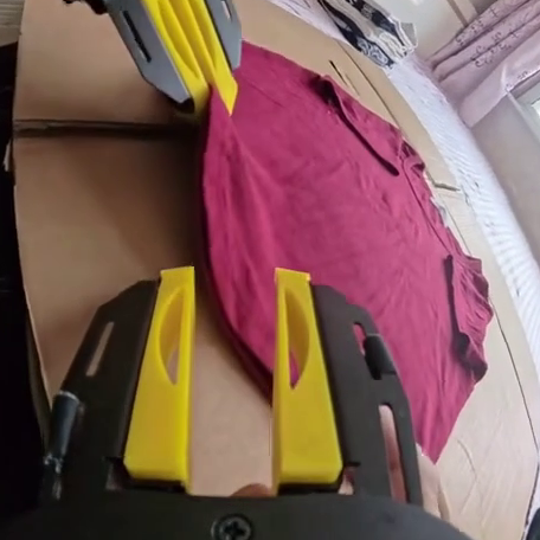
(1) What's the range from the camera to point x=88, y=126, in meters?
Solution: 0.310
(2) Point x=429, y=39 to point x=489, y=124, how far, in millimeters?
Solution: 1029
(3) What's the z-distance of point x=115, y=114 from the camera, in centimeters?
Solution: 33.5
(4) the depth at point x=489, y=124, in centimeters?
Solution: 280.1
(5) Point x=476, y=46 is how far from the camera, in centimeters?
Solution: 252.8
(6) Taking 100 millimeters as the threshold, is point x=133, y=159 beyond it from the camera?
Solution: yes
